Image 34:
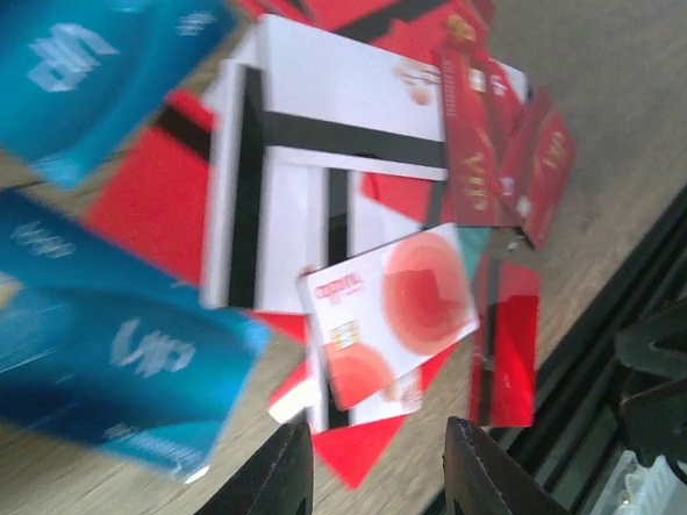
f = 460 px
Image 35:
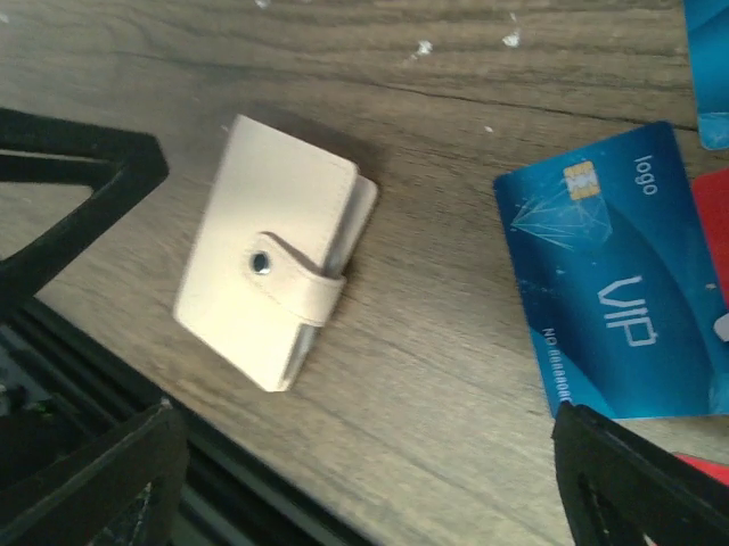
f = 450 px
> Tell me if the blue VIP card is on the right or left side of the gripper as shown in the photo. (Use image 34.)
Left
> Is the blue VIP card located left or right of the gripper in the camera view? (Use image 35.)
Right
